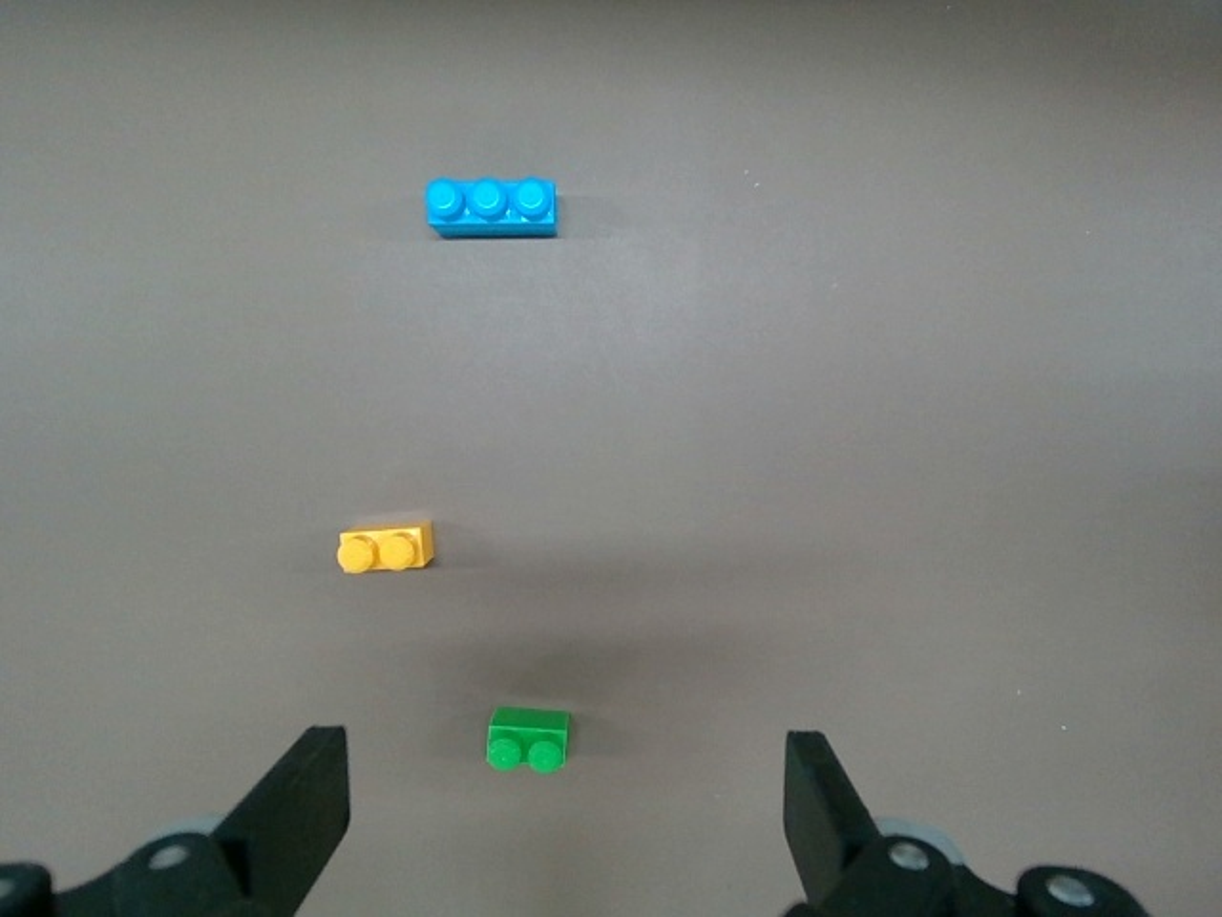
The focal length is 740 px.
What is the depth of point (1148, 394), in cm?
61.3
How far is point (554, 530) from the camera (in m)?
0.612
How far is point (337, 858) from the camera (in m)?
0.637
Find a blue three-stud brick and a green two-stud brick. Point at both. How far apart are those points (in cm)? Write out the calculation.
Blue three-stud brick: at (493, 205), depth: about 54.2 cm
Green two-stud brick: at (529, 736), depth: about 58.8 cm
Offset across the image: about 40.7 cm
Depth offset = 58.8 - 54.2 = 4.6 cm
Distance = sqrt(offset across the image^2 + depth offset^2) = sqrt(40.7^2 + 4.6^2) = 41.0 cm
